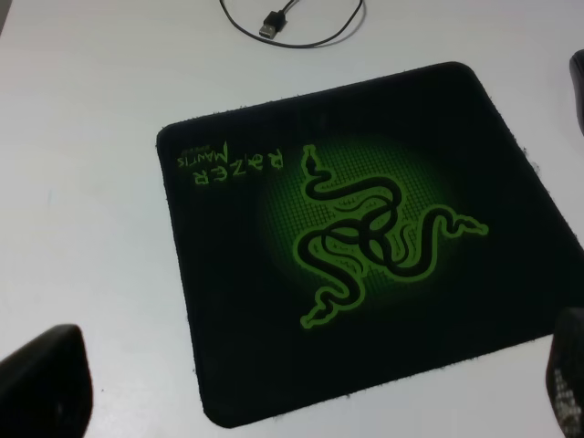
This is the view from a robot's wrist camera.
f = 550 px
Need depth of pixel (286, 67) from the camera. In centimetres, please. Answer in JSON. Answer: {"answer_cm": 49.3}
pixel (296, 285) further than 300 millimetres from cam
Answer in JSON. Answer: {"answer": true}
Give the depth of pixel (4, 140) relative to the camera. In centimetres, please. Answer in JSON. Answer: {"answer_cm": 45.9}
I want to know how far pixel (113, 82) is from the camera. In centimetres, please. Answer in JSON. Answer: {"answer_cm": 48.9}
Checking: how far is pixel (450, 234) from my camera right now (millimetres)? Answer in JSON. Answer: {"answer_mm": 400}
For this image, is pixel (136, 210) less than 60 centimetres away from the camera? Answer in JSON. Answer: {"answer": true}
